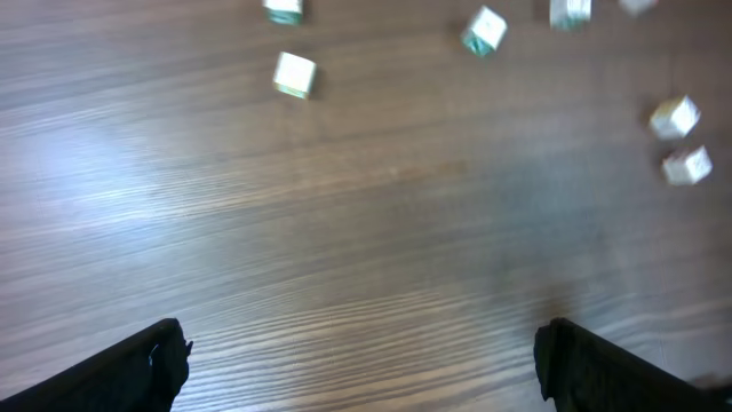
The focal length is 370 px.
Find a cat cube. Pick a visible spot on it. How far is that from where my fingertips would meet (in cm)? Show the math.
Where the fingertips would meet: at (363, 338), depth ≈ 9.5 cm
Cat cube: at (484, 33), depth ≈ 38.7 cm
Ahead = object depth − fingertip depth = 38.7 − 9.5 = 29.2 cm
Right of the fingertips ≈ 12.4 cm
Down from the fingertips ≈ -21.5 cm
Distance = √(ahead² + right² + down²) = √(29.2² + 12.4² + (-21.5)²) = 38.3 cm
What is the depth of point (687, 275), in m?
0.48
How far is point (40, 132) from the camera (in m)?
0.35
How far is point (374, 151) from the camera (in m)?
0.40
